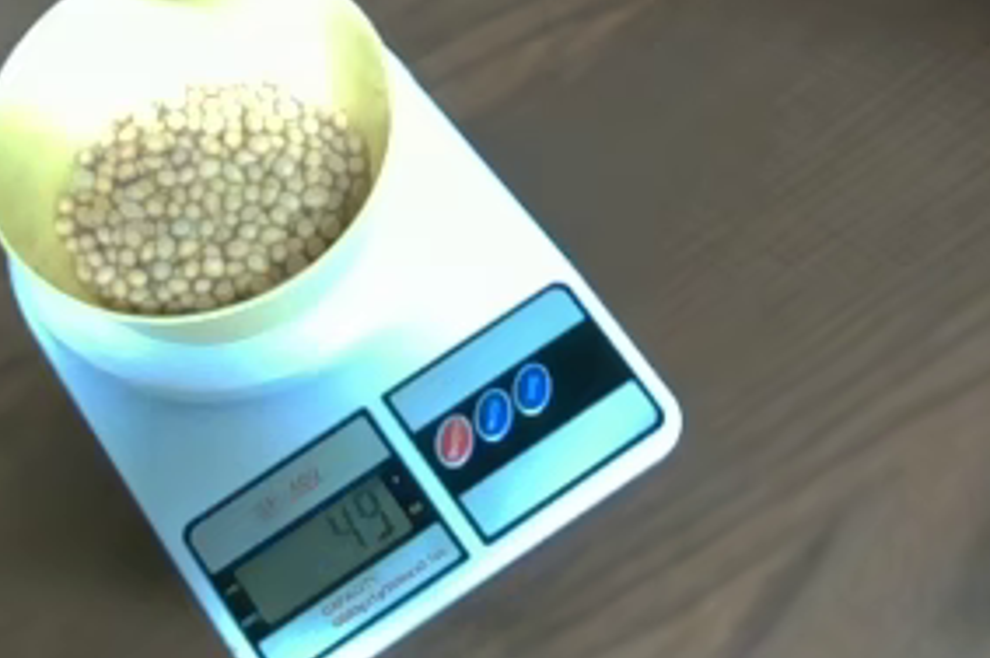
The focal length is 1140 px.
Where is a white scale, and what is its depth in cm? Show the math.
Position in the image: (446, 411)
Endpoints: (138, 502), (549, 235)
Span in the image = √((549 − 138)² + (502 − 235)²) = 490 px
Actual span ≈ 15.1 cm
Depth = focal length × actual span / span in the image = 1140 × 15.1 / 490 = 35.1 cm
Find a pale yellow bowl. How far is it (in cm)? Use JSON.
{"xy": [134, 40], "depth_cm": 34.6}
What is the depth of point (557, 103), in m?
0.397
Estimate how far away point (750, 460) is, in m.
0.348
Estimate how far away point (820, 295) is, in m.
0.363
